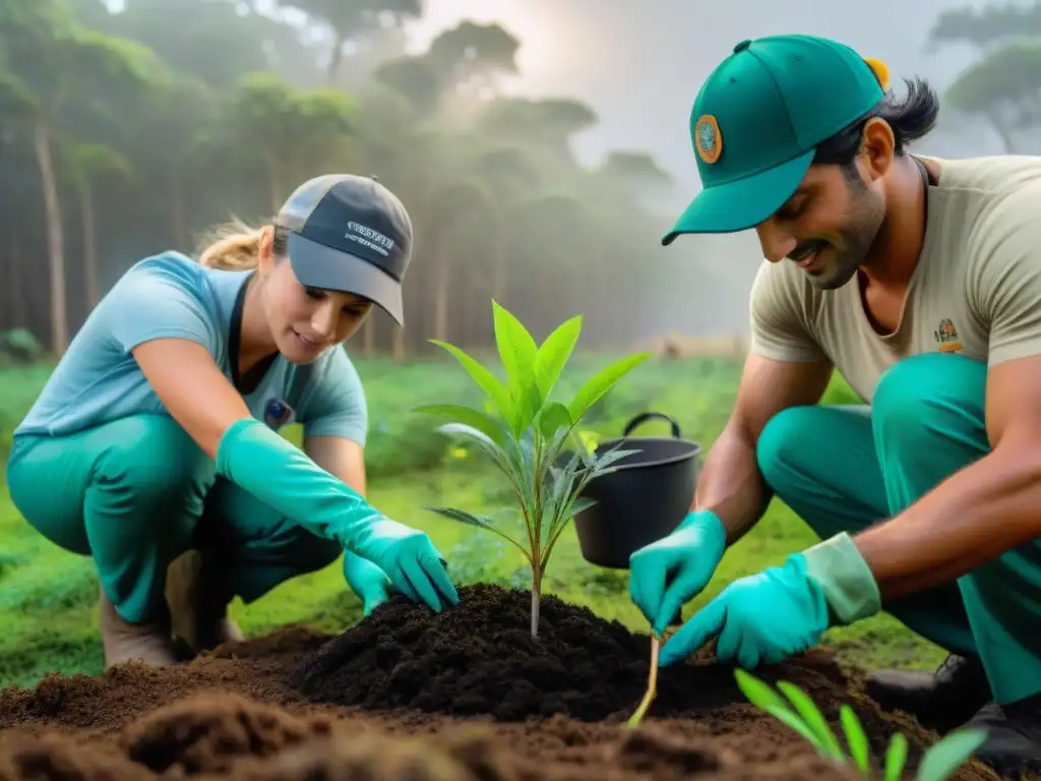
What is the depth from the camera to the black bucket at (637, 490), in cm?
179.0
